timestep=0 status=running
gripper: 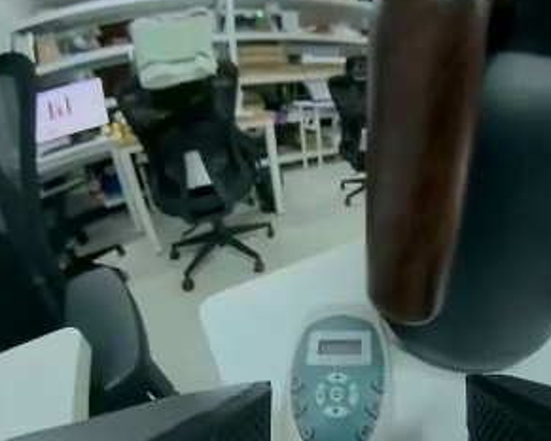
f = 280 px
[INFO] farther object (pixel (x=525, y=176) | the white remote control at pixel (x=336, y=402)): The white remote control at pixel (x=336, y=402)
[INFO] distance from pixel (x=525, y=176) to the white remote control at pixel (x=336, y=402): 126 mm
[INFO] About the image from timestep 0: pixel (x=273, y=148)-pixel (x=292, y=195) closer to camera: Pixel (x=273, y=148)
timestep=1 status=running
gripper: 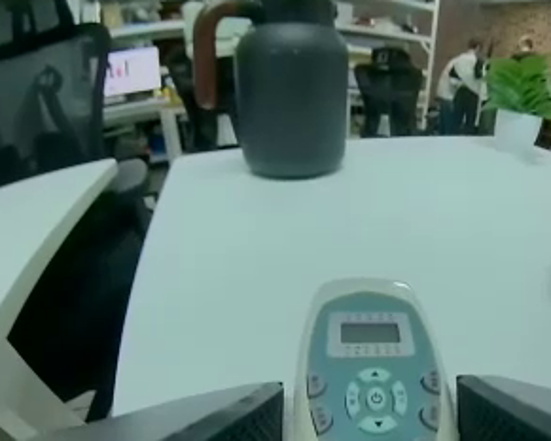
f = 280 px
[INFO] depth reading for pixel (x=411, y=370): 81 mm
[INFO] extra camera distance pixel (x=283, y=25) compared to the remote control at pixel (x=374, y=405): 199 mm
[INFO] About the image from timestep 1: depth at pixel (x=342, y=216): 253 mm
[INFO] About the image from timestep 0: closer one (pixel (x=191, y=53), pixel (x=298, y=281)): Pixel (x=298, y=281)
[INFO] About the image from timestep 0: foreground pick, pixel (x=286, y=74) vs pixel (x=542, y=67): Pixel (x=542, y=67)
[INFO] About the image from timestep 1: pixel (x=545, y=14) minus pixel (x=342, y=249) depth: 2100 mm
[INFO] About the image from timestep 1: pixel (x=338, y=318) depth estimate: 102 mm
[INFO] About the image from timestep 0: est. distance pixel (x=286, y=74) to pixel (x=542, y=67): 3082 mm
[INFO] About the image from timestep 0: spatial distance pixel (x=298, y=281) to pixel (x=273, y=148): 1846 mm
